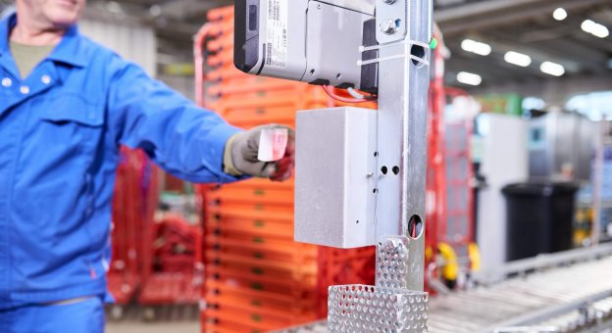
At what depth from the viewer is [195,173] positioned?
1854mm

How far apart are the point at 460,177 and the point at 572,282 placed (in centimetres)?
365

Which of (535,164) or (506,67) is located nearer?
(535,164)

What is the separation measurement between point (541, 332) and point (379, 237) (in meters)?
1.01

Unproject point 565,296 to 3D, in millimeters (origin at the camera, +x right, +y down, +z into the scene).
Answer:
(1456, 729, 3068)

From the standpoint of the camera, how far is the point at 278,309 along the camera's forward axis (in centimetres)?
348

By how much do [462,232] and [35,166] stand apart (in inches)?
235

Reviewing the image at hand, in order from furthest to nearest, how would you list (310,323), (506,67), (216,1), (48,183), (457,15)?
(506,67) > (216,1) > (457,15) > (310,323) > (48,183)

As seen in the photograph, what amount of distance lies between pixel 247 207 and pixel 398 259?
8.21 ft

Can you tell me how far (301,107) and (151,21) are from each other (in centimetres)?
874

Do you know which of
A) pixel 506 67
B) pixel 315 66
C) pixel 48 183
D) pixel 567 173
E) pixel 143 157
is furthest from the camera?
pixel 506 67

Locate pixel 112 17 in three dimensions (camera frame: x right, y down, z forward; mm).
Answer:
(-3815, -2945, 10766)

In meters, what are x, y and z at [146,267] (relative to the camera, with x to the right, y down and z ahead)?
(-1.95, 1.24, 6.69)

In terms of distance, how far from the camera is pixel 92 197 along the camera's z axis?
2.09 meters

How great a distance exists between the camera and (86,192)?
2057mm

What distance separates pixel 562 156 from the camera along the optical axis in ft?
46.8

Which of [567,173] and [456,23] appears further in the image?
[567,173]

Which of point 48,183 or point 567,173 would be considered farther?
point 567,173

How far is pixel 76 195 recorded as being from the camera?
200 cm

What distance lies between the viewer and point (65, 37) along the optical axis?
83.6 inches

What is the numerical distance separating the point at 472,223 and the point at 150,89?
21.5 ft

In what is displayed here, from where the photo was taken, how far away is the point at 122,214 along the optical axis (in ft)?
21.6

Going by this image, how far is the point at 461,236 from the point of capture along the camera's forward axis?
22.1 feet
